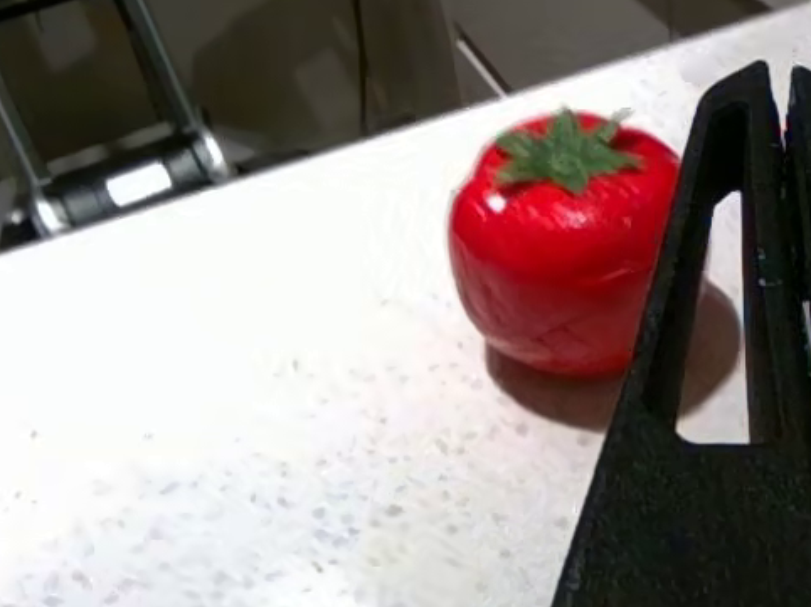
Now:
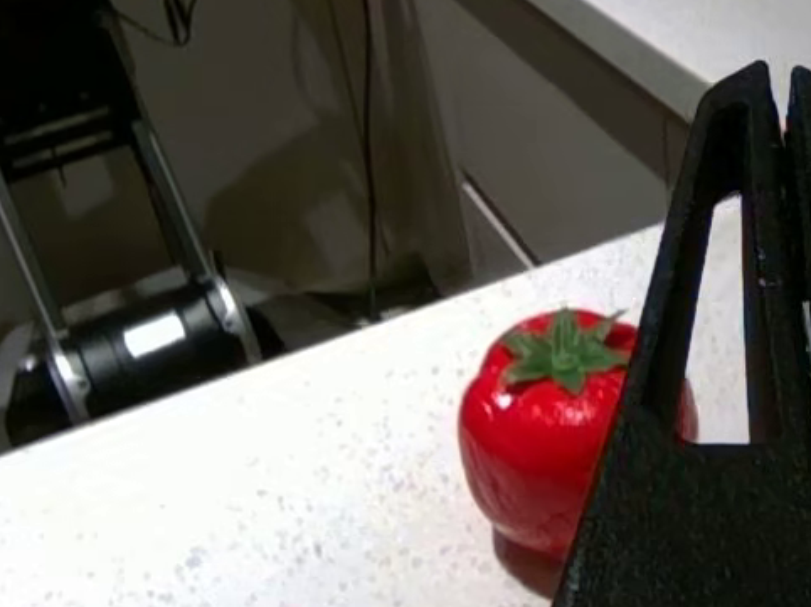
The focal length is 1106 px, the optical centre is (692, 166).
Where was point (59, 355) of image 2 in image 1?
[42, 204]
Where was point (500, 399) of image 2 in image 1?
[493, 201]
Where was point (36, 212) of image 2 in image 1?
[13, 59]
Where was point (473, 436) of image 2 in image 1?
[464, 242]
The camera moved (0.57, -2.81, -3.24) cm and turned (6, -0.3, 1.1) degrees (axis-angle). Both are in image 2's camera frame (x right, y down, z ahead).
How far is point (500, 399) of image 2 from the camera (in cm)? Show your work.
Match in image 1: (493, 201)
Lens distortion: small
Without the rotation = (493, 201) rotated by (-6, 0.3, -1.1) degrees = (499, 321)
Disparity in y = 321 - 399 = -78 px
Pixels from centre = 321 - 166 = 155 px
Depth = (focal length * move down - pixels from centre * move ahead) / disparity = (1106 * (-2.81) - 155 * (-3.24)) / (-78) = (-3107.86 - (-502.2)) / (-78) = -2605.66 / (-78) = 33.4 cm
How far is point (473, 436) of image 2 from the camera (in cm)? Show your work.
Match in image 1: (464, 242)
Lens distortion: small
Without the rotation = (464, 242) rotated by (-6, 0.3, -1.1) degrees = (470, 364)
Disparity in y = 364 - 436 = -72 px
Pixels from centre = 364 - 166 = 198 px
Depth = (focal length * move down - pixels from centre * move ahead) / disparity = (1106 * (-2.81) - 198 * (-3.24)) / (-72) = (-3107.86 - (-641.52)) / (-72) = -2466.34 / (-72) = 34.3 cm
